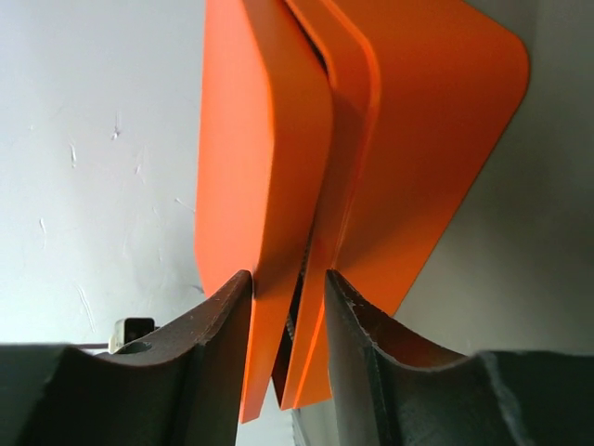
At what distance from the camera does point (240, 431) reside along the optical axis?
0.672 metres

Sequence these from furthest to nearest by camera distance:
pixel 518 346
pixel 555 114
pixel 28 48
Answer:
pixel 28 48
pixel 518 346
pixel 555 114

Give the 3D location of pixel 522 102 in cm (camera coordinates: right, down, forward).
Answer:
(6.8, -3.7, 10.8)

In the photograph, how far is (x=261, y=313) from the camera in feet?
0.496

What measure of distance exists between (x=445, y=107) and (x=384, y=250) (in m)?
0.064

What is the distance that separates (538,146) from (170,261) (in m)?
0.515

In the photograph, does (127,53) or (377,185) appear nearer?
(377,185)

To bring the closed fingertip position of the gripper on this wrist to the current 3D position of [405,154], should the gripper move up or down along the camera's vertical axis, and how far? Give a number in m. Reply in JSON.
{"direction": "up", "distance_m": 0.041}

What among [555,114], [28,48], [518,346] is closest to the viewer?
[555,114]

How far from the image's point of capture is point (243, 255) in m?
0.152

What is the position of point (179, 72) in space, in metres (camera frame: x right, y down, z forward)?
(-0.152, -0.199, 0.468)

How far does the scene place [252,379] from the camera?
198mm

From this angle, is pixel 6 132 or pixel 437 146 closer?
pixel 437 146

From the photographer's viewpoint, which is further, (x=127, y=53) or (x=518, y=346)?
(x=127, y=53)

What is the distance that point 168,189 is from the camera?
50.9 cm

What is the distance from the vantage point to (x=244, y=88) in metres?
0.117

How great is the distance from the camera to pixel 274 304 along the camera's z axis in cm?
14.9

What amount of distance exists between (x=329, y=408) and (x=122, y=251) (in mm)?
352

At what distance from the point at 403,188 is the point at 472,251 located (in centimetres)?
4.4

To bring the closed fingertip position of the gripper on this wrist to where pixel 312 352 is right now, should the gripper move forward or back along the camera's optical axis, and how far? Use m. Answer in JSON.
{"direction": "forward", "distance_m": 0.062}

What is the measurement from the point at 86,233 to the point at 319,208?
0.486 meters

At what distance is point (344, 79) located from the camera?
0.090m

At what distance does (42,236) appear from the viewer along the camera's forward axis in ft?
1.591

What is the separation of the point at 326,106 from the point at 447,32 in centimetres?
4.4

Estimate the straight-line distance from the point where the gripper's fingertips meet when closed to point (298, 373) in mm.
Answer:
115

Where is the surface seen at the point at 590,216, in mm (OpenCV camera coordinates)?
(77, -3, 94)

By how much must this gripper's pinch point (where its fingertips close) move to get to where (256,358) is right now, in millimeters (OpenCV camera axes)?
(-17, 46, 33)
